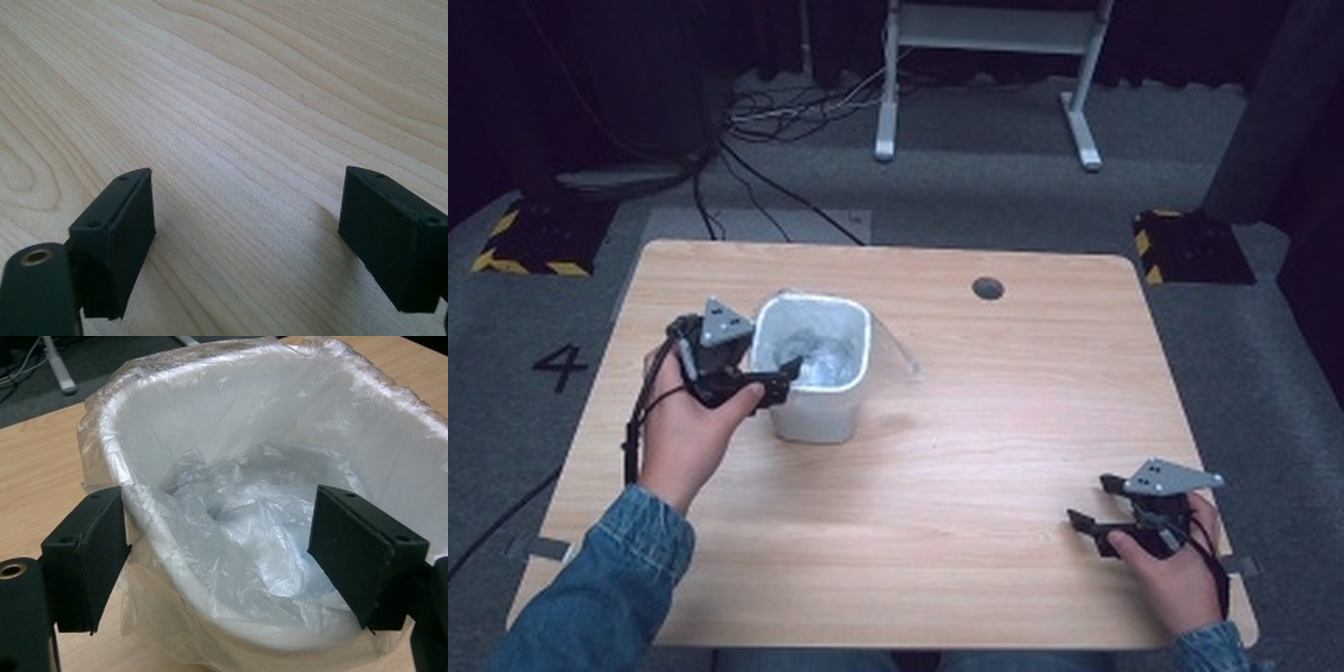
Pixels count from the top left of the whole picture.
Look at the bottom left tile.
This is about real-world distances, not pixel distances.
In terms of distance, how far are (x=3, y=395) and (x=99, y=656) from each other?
1.783 metres

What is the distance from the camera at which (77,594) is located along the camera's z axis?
0.220 ft

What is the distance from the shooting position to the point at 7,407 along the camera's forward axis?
141.2 cm

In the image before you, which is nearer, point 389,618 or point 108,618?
point 389,618

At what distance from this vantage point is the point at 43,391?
151.1cm

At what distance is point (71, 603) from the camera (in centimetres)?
6.8

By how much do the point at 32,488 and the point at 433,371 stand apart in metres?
0.563

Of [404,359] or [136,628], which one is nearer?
[136,628]

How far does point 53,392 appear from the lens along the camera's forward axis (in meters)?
1.511

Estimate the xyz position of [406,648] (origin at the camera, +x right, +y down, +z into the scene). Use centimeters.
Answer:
(12.9, 10.3, 22.7)

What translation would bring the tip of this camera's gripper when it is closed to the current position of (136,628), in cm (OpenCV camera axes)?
(-6.4, 9.0, 10.8)

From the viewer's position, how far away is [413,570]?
2.92 inches

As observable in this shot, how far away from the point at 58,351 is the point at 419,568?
7.249ft

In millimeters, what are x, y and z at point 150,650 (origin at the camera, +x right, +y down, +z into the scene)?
(-53, 105, 212)

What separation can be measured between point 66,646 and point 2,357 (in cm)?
205.5

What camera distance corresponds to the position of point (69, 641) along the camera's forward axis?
211 millimetres

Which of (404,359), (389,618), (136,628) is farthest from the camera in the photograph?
(404,359)

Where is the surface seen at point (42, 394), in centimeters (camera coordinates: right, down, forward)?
(-94.8, -57.5, 149.9)

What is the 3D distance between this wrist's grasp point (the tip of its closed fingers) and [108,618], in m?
0.164

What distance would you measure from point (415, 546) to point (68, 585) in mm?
79

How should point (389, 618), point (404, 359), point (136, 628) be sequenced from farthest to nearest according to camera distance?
point (404, 359)
point (136, 628)
point (389, 618)

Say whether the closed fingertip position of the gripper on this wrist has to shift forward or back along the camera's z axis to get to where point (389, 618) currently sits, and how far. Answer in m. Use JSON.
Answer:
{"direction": "back", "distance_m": 0.034}

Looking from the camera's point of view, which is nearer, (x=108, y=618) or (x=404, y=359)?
(x=108, y=618)

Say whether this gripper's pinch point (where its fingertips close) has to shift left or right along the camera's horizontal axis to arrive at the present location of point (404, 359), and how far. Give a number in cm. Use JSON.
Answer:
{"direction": "right", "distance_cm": 27.7}

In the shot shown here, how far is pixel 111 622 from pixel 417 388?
485mm

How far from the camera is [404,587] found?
75 millimetres

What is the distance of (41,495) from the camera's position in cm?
28.9
